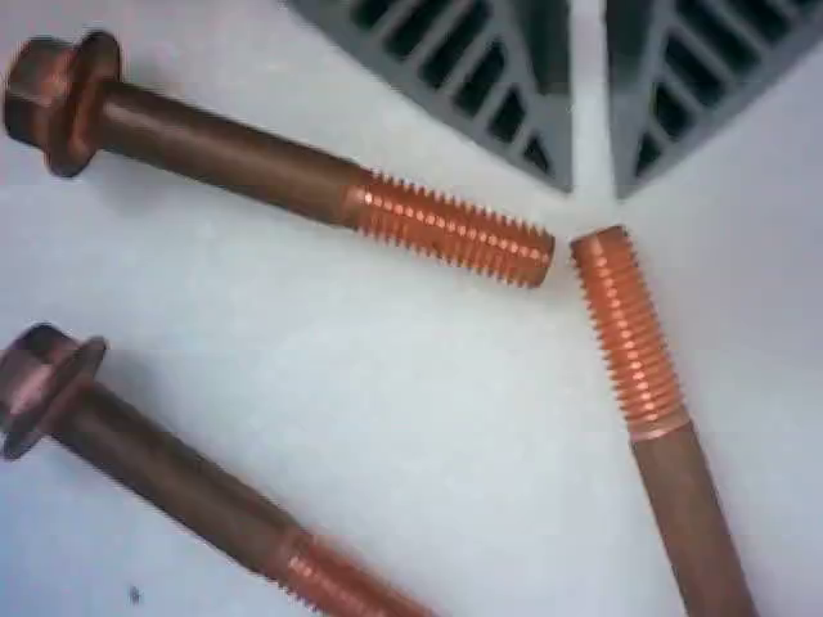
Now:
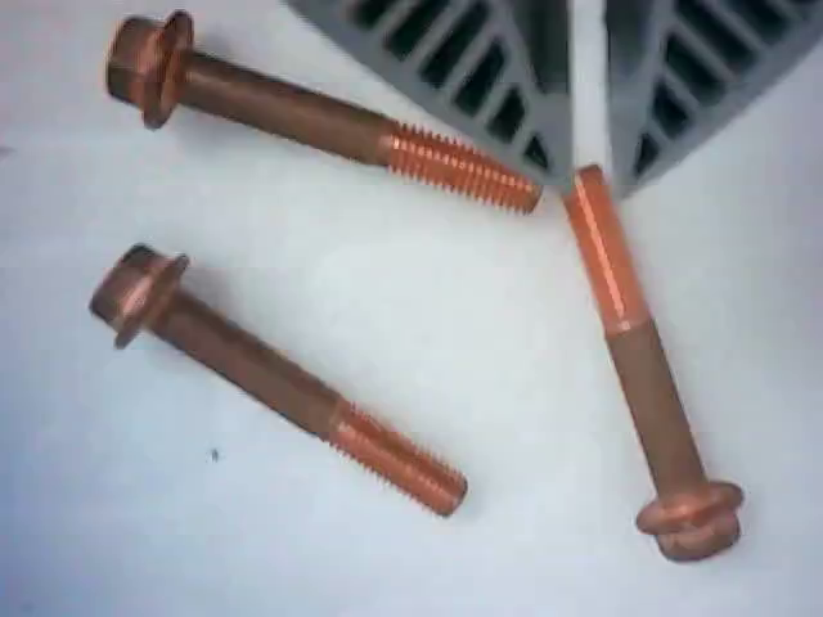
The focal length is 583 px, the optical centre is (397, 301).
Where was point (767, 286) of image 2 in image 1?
out of view
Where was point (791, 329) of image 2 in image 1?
out of view
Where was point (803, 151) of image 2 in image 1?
out of view
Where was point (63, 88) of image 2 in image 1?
out of view
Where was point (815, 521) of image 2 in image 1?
out of view
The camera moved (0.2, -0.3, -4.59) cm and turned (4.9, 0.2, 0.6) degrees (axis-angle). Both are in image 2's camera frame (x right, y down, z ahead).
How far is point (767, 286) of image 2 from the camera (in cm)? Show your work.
Same point in image 1: out of view, so can't triangulate
Depth ≈ 23.8 cm
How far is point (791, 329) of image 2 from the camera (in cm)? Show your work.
Same point in image 1: out of view, so can't triangulate
Depth ≈ 23.6 cm
